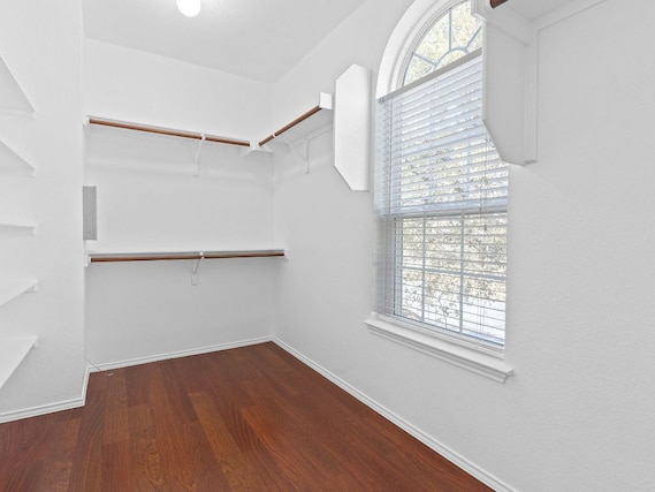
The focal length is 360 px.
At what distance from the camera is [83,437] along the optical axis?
5.94 feet

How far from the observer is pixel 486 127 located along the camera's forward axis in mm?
1268

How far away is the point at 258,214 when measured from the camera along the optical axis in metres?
3.35

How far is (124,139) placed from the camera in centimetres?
271

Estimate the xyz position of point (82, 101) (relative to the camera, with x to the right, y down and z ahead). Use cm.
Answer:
(-156, -91, 219)

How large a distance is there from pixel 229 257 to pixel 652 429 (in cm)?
267

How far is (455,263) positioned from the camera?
1.74 m

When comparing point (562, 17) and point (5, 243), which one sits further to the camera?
point (5, 243)

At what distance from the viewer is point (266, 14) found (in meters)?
2.30

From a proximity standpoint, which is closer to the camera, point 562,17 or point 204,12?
point 562,17

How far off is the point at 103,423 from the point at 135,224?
57.4 inches

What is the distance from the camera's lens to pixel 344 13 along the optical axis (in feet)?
7.62

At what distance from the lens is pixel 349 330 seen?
2390 mm

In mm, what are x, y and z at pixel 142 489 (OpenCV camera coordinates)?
(-780, 1020, 1458)

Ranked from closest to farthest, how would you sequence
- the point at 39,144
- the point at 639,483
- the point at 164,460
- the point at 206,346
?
the point at 639,483 → the point at 164,460 → the point at 39,144 → the point at 206,346

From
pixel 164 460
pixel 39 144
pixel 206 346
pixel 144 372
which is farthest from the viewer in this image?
pixel 206 346

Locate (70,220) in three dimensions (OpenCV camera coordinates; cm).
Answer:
(-157, -15, 210)

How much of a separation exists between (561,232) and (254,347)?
8.69 feet

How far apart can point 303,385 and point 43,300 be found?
1703 millimetres

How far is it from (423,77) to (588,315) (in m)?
1.30

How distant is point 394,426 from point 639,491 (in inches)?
41.4

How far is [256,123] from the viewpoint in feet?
10.8

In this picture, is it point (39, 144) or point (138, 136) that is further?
point (138, 136)
